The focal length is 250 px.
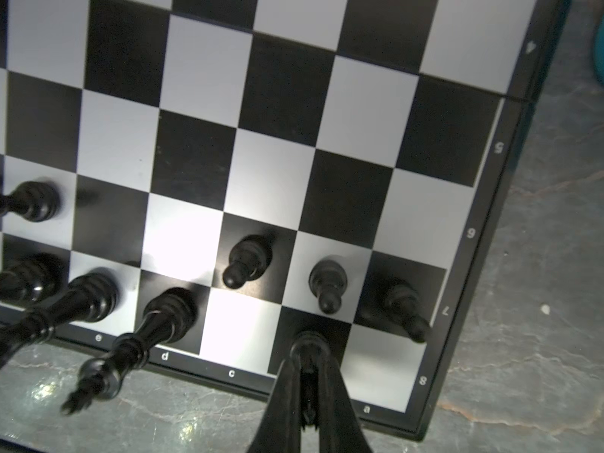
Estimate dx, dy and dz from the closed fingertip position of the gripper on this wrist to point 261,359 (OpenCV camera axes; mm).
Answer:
(-19, 6, 20)

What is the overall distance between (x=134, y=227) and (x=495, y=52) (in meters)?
0.153

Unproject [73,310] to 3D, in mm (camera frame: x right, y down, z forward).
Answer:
(-87, 30, 99)

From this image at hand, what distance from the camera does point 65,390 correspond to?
14.5 centimetres

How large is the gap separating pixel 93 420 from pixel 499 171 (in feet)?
0.769

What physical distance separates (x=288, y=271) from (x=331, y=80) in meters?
0.072

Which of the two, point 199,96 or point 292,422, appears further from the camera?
point 199,96

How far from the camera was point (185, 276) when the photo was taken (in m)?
0.111

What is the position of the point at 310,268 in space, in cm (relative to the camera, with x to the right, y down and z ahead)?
(0.4, 1.6, 10.6)

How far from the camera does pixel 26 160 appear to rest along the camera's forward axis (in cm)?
10.8

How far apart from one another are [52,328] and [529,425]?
0.710 feet

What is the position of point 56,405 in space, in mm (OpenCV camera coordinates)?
(-138, 95, 147)

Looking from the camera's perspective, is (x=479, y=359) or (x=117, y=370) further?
(x=479, y=359)

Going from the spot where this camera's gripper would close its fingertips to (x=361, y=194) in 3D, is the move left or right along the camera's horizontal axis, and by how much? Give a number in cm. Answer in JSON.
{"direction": "right", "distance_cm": 2.3}

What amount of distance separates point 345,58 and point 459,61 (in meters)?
0.041

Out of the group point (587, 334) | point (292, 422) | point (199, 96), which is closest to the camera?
point (292, 422)

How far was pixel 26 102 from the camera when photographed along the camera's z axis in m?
0.104

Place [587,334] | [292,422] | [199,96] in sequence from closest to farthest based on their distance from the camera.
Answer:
[292,422] < [199,96] < [587,334]

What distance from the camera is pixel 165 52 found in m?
0.097

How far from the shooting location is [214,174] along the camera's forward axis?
0.338 feet

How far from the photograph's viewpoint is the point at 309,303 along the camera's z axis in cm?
10.9

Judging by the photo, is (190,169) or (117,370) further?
(190,169)

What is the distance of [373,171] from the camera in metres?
0.099

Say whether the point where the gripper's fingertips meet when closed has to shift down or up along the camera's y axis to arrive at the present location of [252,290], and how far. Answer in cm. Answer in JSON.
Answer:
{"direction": "up", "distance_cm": 2.4}

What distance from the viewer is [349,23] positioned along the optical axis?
0.091m

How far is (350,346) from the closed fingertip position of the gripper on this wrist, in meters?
0.026
